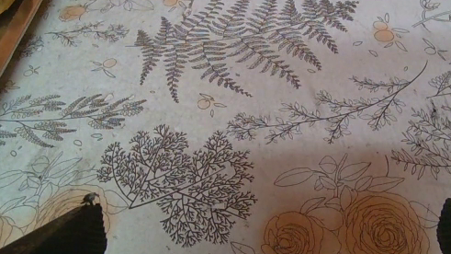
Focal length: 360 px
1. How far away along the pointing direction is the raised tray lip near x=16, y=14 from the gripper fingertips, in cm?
around 17.1 cm
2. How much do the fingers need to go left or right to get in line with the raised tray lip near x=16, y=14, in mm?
173 mm left
